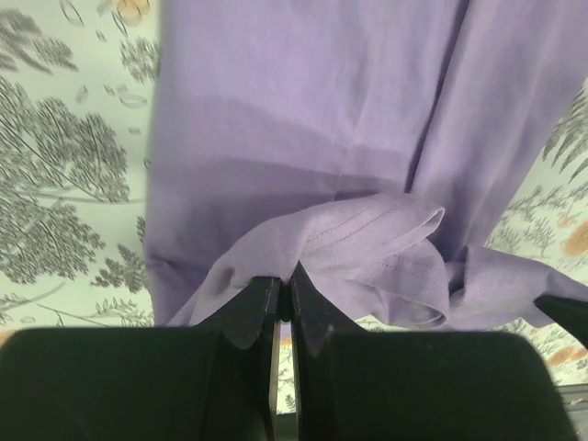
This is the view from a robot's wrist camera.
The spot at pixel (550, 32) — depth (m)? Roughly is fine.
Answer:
0.19 m.
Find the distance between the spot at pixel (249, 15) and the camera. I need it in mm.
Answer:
The camera is 154 mm from the spot at pixel (249, 15).
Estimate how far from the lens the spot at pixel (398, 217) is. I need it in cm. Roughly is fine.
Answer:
Around 18 cm.
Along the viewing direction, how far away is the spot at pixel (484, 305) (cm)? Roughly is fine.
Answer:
Somewhere near 20 cm.
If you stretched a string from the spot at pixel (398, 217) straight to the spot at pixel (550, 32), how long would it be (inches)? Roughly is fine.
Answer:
Estimated: 5 in.
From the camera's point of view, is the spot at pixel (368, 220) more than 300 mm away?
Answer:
no
